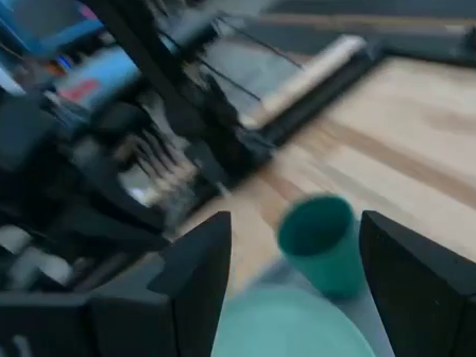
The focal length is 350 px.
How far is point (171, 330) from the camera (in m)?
0.062
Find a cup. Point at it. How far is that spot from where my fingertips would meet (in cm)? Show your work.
Where the fingertips would meet: at (298, 227), depth ≈ 10.9 cm
Cup: at (318, 241), depth ≈ 38.2 cm
Ahead = object depth − fingertip depth = 38.2 − 10.9 = 27.3 cm
Right of the fingertips ≈ 4.8 cm
Down from the fingertips ≈ 6.2 cm
Total distance = √(ahead² + right² + down²) = √(27.3² + 4.8² + 6.2²) = 28.4 cm
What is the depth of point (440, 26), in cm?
240.4
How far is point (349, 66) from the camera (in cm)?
68.7
